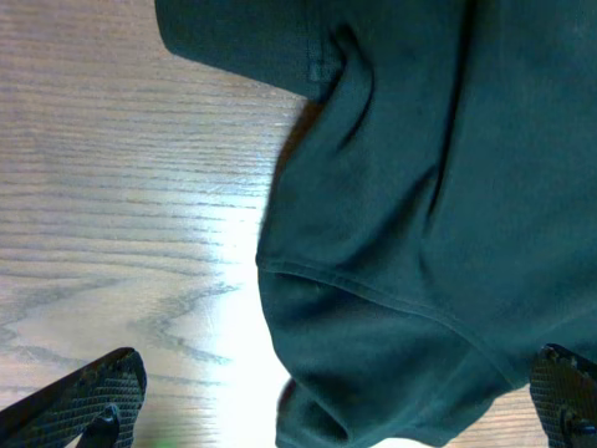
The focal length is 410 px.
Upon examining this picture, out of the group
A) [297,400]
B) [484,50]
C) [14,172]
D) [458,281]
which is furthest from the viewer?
[297,400]

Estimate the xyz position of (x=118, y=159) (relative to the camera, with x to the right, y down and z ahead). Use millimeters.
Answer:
(-86, -31, 204)

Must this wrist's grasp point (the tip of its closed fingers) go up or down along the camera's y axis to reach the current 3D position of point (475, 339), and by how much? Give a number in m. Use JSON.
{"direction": "down", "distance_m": 0.040}

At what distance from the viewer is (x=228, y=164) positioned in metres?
0.206

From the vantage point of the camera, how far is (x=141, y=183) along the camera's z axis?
0.687 ft

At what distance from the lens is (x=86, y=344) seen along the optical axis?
9.78 inches

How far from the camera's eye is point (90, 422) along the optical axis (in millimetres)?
80

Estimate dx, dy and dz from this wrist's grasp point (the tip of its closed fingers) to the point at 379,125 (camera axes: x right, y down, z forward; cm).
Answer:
(3.1, -8.2, 9.8)

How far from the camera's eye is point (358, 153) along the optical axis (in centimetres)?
19.9

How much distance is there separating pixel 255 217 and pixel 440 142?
103mm

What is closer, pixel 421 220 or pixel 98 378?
pixel 98 378

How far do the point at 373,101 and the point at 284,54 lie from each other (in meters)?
0.046

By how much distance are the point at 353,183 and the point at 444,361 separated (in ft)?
0.437

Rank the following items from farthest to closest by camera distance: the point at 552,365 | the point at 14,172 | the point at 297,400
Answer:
the point at 297,400 → the point at 14,172 → the point at 552,365

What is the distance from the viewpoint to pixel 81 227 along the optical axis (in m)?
0.218

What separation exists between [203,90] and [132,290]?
11.8 cm

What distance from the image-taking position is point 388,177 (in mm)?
205

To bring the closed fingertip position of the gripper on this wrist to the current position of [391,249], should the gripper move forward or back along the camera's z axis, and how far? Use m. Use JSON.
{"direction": "forward", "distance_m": 0.125}

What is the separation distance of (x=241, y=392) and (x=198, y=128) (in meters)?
0.170

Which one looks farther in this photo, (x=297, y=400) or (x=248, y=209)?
(x=297, y=400)

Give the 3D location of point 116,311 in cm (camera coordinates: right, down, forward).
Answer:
(-10.3, 5.0, 24.0)

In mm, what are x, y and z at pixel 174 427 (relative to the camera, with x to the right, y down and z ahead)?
(-82, 136, 278)

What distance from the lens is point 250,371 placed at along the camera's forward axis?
26.0 centimetres

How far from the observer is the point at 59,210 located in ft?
0.705

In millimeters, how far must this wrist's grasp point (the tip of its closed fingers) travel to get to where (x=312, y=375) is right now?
160

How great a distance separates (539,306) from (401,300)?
9.1 centimetres

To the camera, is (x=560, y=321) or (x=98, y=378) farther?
(x=560, y=321)
